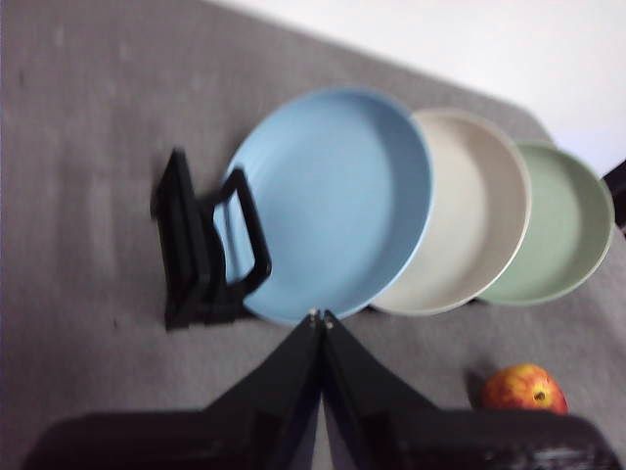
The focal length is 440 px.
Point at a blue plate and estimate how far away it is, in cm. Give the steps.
Pixel: (335, 165)
Endpoints: (317, 92), (349, 313)
Apparent span = √((349 − 317)² + (313 − 92)²) = 223 px
True span ≈ 19.2 cm
Depth = focal length × true span / apparent span = 440 × 19.2 / 223 = 37.9 cm
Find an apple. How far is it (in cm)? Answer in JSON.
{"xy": [522, 386], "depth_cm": 41.4}
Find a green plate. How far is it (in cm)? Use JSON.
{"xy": [565, 242], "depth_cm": 50.2}
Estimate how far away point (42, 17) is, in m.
0.46
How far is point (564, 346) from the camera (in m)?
0.59
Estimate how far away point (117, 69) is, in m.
0.47
